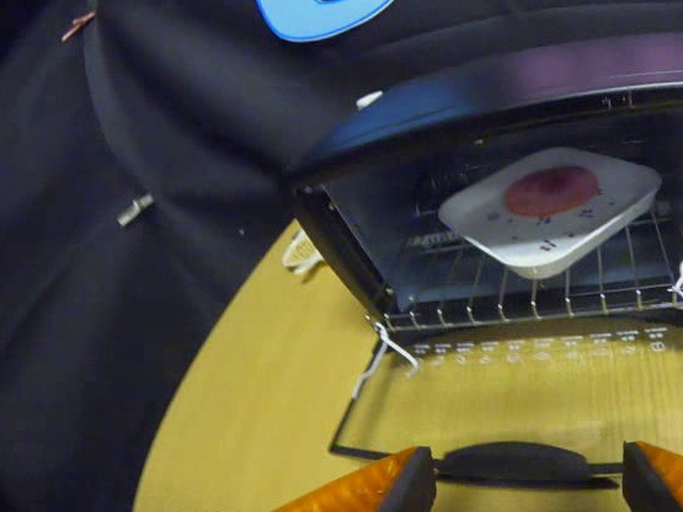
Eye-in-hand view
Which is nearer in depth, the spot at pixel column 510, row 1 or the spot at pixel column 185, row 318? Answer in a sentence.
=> The closer one is the spot at pixel column 510, row 1.
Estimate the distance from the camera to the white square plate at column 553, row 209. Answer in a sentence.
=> The depth is 26.5 centimetres.
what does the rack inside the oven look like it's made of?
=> it looks like it's made of metal wire.
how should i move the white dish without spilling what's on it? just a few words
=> keep it level, lift gently
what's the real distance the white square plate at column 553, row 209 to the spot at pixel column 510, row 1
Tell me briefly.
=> About 52.9 centimetres.
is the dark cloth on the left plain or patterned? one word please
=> plain
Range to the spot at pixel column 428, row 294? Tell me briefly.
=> Looks like 32.4 centimetres.
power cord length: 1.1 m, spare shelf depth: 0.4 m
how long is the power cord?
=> the power cord is 1.1 m long.
